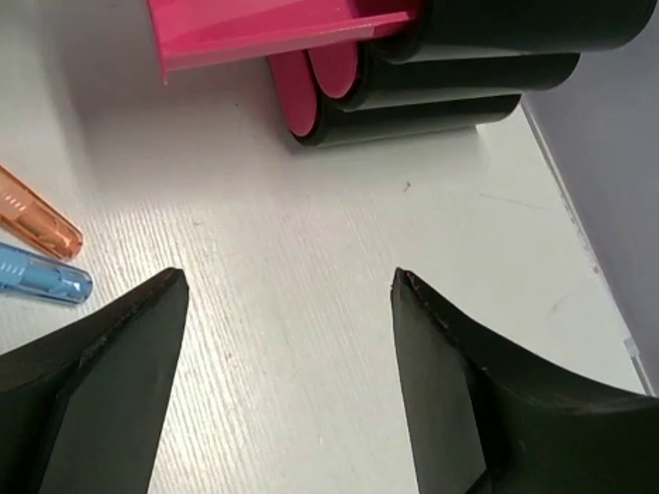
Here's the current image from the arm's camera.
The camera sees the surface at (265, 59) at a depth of 17 inches.
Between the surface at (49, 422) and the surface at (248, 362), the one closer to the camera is the surface at (49, 422).
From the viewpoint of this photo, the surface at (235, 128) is 16 inches away.
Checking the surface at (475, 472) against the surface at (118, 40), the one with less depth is the surface at (475, 472).
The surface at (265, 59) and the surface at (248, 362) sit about 9 inches from each other.
